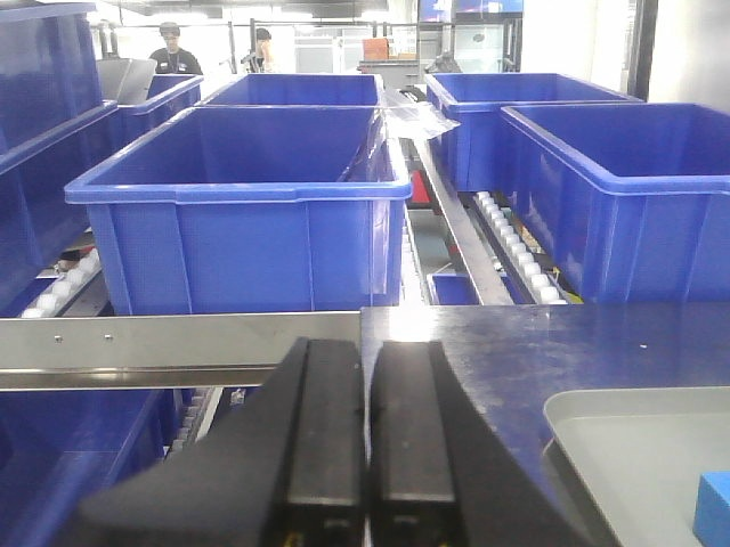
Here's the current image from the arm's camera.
the spot at (724, 237) depth from viewpoint:
58.4 cm
the spot at (718, 266) depth from viewpoint:
59.8 cm
the spot at (46, 254) depth from viewpoint:
75.9 cm
the spot at (446, 323) depth from viewpoint:
55.3 cm
the spot at (508, 415) depth from viewpoint:
40.9 cm
the spot at (149, 353) depth from viewpoint:
63.1 cm
depth of the spot at (342, 292):
61.2 cm
